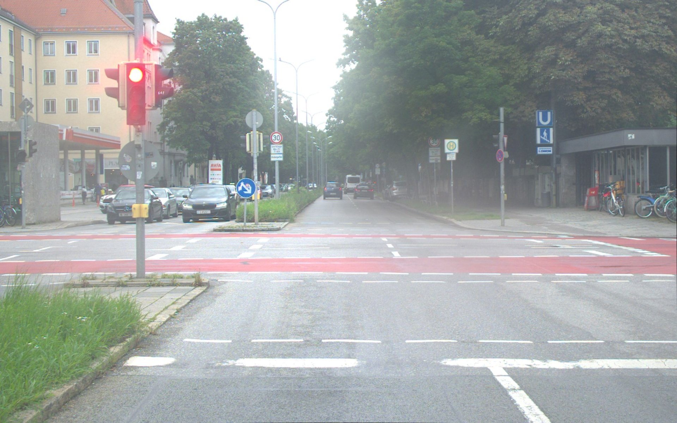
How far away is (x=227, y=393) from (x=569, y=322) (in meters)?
5.54

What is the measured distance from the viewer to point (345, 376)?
934 centimetres

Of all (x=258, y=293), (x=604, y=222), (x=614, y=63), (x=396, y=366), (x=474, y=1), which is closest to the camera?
(x=396, y=366)

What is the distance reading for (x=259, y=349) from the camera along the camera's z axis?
419 inches

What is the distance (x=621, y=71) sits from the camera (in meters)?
53.3

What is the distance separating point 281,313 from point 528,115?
43233 mm

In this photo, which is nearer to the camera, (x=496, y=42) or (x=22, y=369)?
(x=22, y=369)

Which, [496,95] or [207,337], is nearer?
[207,337]

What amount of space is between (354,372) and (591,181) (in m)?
46.3

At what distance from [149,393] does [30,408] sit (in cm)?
153

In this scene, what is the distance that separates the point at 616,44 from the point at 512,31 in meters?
5.60

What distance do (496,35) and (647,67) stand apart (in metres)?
7.78

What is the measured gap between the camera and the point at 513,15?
58.1 metres

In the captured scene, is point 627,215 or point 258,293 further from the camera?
point 627,215

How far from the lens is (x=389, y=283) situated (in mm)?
17966

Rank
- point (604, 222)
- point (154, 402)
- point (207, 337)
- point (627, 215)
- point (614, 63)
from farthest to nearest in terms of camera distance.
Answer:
point (614, 63) → point (627, 215) → point (604, 222) → point (207, 337) → point (154, 402)

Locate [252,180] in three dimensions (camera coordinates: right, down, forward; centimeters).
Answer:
(-254, -81, 3675)

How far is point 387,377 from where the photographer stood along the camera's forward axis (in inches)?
362

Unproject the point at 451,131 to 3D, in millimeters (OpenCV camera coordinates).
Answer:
(5920, -3858, 61796)

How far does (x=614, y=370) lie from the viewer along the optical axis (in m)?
9.65

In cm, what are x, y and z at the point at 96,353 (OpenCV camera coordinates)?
(-176, 107, 888)

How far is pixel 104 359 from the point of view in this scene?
9145 mm

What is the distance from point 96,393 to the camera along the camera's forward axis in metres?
8.44
